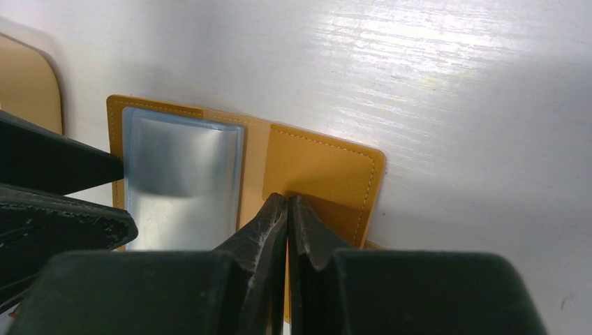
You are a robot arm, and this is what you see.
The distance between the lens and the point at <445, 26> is 11 cm.
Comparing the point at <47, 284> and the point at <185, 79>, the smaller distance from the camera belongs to the point at <47, 284>.
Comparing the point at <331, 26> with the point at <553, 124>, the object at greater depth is the point at <331, 26>.
